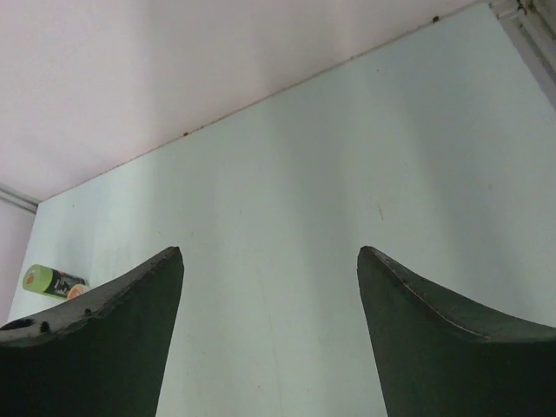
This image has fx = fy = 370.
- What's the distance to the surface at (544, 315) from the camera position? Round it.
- ~16 inches
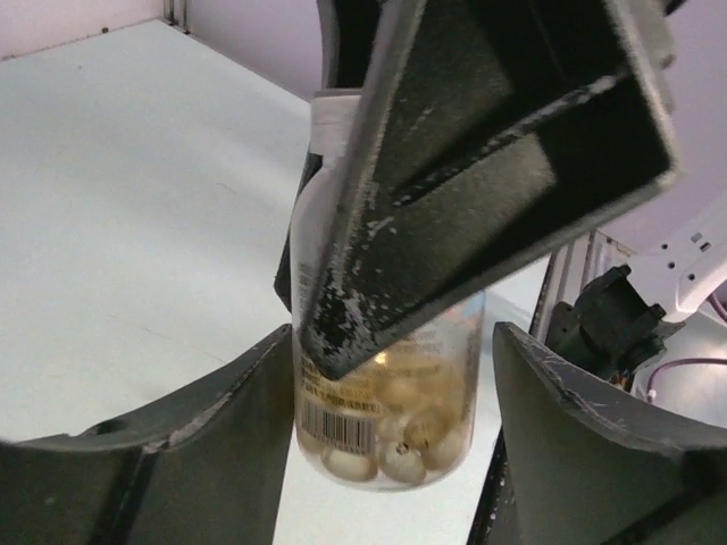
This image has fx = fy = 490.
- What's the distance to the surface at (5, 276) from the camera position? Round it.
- ~17 inches
